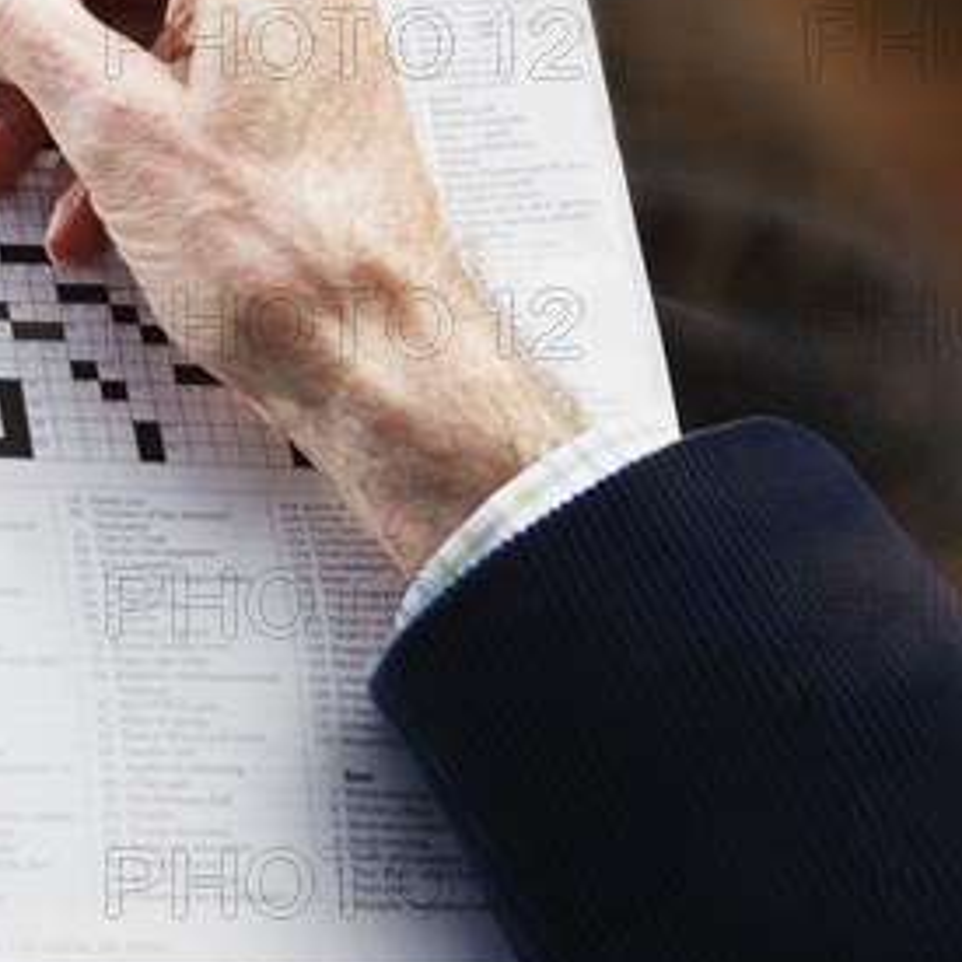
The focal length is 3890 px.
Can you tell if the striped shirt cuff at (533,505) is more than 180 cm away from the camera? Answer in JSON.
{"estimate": false}
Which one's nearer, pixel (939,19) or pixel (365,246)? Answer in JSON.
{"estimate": "pixel (365,246)"}
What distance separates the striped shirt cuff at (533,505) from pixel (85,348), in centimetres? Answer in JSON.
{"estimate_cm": 12.0}
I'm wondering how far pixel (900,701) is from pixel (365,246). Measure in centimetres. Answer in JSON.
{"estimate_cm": 16.3}
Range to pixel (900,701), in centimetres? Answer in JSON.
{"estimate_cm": 79.5}
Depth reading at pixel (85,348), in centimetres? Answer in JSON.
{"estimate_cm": 88.7}
